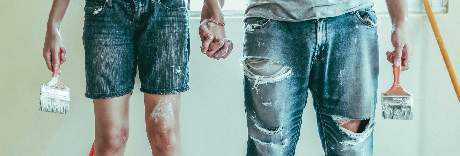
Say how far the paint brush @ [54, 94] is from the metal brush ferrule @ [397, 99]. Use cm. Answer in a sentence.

The metal brush ferrule @ [397, 99] lies at a distance from the paint brush @ [54, 94] of about 114.3 centimeters.

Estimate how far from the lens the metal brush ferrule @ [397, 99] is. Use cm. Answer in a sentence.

The distance between the lens and the metal brush ferrule @ [397, 99] is 91.1 centimeters.

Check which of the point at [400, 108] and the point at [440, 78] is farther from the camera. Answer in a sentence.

Measured from the camera, the farther of the point at [400, 108] and the point at [440, 78] is the point at [440, 78].

